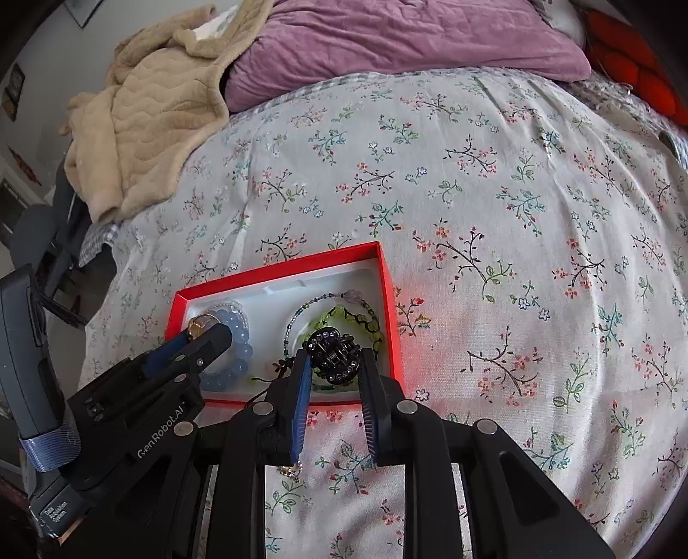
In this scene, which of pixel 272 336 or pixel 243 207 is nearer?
pixel 272 336

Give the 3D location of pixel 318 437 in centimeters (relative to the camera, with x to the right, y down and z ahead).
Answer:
(-1.2, 10.1, 16.4)

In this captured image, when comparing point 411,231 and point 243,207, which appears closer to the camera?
point 411,231

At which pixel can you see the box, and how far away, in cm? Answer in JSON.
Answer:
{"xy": [389, 301], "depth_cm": 14.1}

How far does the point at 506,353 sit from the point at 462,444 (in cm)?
11.2

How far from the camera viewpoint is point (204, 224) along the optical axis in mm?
337

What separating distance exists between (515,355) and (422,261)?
100 millimetres

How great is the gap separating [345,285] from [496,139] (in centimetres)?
22.2

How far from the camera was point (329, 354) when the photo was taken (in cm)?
11.4

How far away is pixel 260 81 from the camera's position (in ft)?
1.340

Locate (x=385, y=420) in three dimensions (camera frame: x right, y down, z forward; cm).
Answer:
(1.5, 4.0, 7.4)

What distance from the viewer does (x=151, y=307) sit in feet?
0.969

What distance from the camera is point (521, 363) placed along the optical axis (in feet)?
0.448

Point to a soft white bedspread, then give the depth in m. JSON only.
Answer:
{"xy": [494, 214], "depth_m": 0.186}

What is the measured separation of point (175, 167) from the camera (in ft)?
1.268

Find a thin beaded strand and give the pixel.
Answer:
(300, 310)

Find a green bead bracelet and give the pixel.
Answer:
[344,313]

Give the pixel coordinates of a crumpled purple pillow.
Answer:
[409, 38]

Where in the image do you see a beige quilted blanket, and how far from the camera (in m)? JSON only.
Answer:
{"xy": [145, 125], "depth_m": 0.455}

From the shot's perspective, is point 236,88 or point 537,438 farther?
point 236,88

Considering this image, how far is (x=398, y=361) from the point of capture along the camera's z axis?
0.131 m

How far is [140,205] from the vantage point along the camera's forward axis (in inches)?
16.96

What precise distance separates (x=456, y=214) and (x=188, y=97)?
58.6 centimetres
